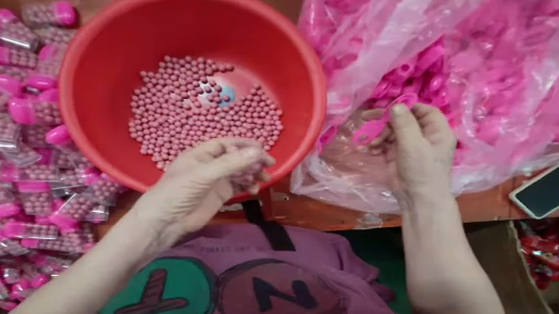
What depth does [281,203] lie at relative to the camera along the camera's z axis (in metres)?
0.567

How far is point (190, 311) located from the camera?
0.598ft

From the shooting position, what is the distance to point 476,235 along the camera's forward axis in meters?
0.731

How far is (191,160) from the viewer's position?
12.45 inches

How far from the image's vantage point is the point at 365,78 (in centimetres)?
49.1

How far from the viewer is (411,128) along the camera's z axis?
1.182 feet

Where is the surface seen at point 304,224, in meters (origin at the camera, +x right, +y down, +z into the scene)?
(0.043, 0.152, 0.571)

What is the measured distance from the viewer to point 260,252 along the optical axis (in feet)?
0.904

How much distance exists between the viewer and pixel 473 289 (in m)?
0.304

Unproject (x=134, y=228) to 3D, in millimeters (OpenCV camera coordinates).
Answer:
(-119, 76, 268)

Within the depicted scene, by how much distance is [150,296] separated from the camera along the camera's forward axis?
0.617 feet

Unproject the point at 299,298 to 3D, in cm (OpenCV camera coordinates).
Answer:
(1.5, 13.0, 21.8)
